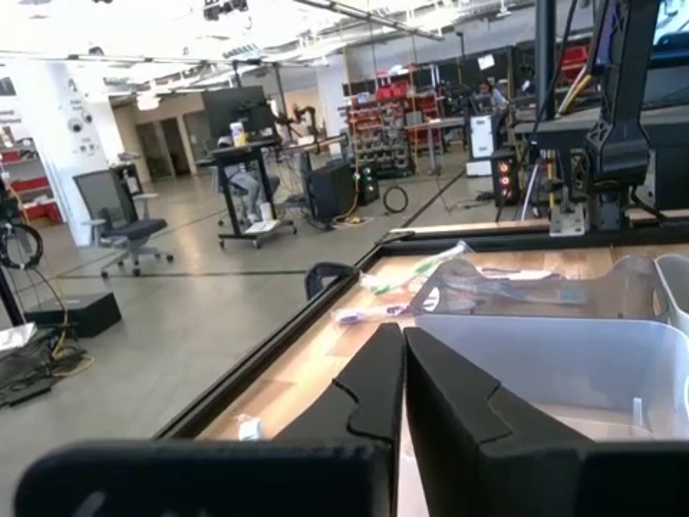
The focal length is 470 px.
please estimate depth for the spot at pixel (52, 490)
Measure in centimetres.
The depth is 3.6 cm.
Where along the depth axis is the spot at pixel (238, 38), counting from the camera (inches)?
Close to 191.3 in.
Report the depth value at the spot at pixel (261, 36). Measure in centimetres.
488.8 cm or so.
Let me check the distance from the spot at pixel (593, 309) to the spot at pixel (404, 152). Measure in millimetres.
It's about 4596 mm.
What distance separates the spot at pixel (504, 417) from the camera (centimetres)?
About 6.3 cm.
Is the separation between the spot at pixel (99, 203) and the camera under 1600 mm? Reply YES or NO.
NO
